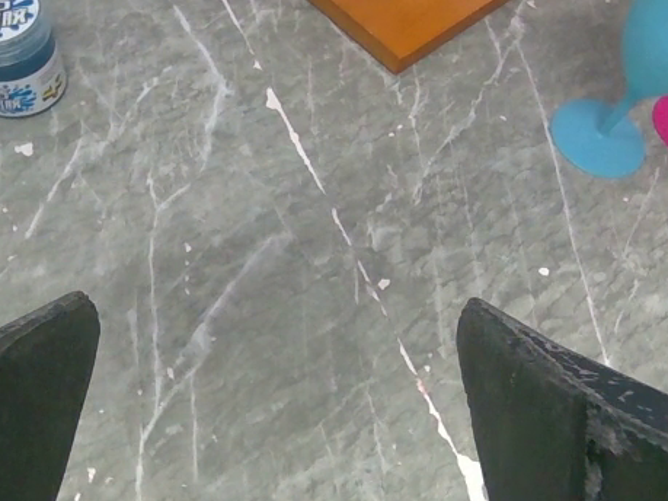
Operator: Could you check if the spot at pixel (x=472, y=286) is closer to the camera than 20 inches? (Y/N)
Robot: Y.
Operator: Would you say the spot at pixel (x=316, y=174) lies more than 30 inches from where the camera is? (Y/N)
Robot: N.
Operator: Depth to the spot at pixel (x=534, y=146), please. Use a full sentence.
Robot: The spot at pixel (x=534, y=146) is at a depth of 19.0 inches.
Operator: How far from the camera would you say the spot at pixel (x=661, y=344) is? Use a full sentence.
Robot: The distance from the camera to the spot at pixel (x=661, y=344) comes out to 16.6 inches.
